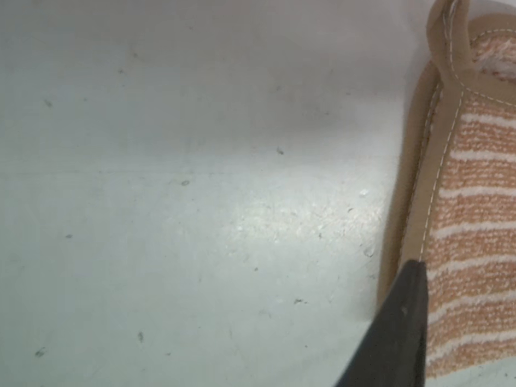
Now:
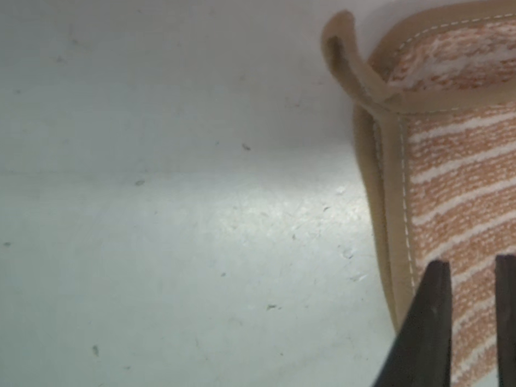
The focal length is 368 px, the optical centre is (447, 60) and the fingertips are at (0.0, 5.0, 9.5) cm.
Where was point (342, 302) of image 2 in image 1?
[362, 298]
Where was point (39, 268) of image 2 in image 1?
[95, 259]
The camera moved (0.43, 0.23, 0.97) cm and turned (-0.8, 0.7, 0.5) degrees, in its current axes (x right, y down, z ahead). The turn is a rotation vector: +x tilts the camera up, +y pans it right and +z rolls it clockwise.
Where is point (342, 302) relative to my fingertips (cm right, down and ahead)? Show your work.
Match in image 1: (362, 298)
Lens distortion: small
Without the rotation = (362, 298) rotated by (0.8, -0.7, -0.5) degrees = (360, 292)
Disparity in x = 360 − 342 = 18 px
Pixels from centre = 360 − 447 = -87 px
Depth = (focal length × move right − pixels from centre × move ahead) ÷ disparity = (368 × 0.43 − (-87) × 0.97) ÷ 18 = (158.24 − (-84.39)) ÷ 18 = 242.63 ÷ 18 = 13.5 cm
Right of the camera ≈ -3.8 cm
Down from the camera ≈ 8.4 cm
Offset = (right, down, depth) − fingertips = (-3.8, 8.4, 13.5) − (0.0, 5.0, 9.5) = (-3.8, 3.4, 4.0) cm
Is that point where the fingertips would close? no
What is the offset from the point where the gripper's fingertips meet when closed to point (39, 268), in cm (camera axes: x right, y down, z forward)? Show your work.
Match in image 1: (95, 259)
Lens distortion: small
Without the rotation = (95, 259) rotated by (0.8, -0.7, -0.5) degrees = (91, 258)
Disparity in x = 91 − 39 = 52 px
Pixels from centre = 91 − 447 = -356 px
Depth = (focal length × move right − pixels from centre × move ahead) ÷ disparity = (368 × 0.43 − (-356) × 0.97) ÷ 52 = (158.24 − (-345.32)) ÷ 52 = 503.56 ÷ 52 = 9.7 cm
Right of the camera ≈ -10.8 cm
Down from the camera ≈ 5.1 cm
Offset = (right, down, depth) − fingertips = (-10.8, 5.1, 9.7) − (0.0, 5.0, 9.5) = (-10.8, 0.1, 0.2) cm
Is that point where the fingertips would close? no
